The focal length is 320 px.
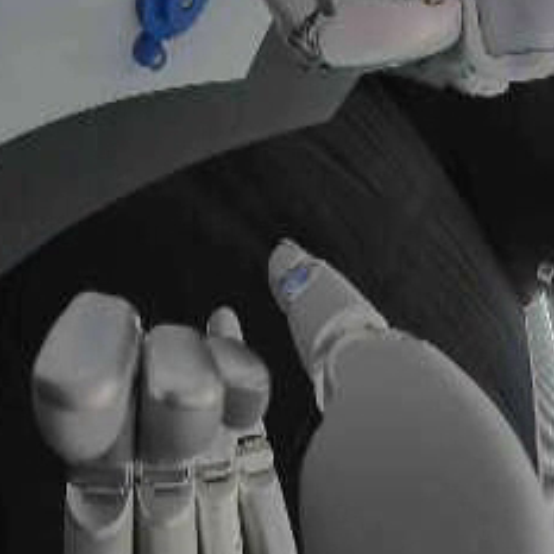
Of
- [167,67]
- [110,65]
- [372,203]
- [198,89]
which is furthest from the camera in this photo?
[372,203]

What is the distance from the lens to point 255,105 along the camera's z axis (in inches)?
17.93

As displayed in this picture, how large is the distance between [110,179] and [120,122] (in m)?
0.054

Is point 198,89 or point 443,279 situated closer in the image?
point 198,89

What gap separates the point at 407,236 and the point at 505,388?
88.6cm

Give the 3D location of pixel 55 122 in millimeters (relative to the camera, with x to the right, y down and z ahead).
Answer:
(-163, -102, 206)

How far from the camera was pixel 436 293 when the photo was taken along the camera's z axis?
1.398 metres

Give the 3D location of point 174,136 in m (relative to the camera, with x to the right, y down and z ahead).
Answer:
(-0.115, -0.132, 0.354)

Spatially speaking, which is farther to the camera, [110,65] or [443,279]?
[443,279]

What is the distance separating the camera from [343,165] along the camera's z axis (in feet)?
4.648

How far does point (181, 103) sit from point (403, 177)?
1654 millimetres

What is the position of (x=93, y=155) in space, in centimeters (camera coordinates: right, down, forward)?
(-16.2, -9.5, 26.2)

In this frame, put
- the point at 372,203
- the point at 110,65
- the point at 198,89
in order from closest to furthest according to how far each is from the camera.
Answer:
the point at 110,65, the point at 198,89, the point at 372,203

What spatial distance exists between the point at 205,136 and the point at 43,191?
219 millimetres

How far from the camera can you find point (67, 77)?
0.185m

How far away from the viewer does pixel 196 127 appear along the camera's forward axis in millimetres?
376

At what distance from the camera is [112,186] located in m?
0.312

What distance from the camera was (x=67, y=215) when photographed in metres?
0.274

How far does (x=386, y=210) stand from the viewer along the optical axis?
1.458 meters

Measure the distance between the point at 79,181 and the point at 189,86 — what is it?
0.431ft

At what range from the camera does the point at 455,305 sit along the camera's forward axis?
4.781 feet

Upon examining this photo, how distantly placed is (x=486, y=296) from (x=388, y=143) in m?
0.968
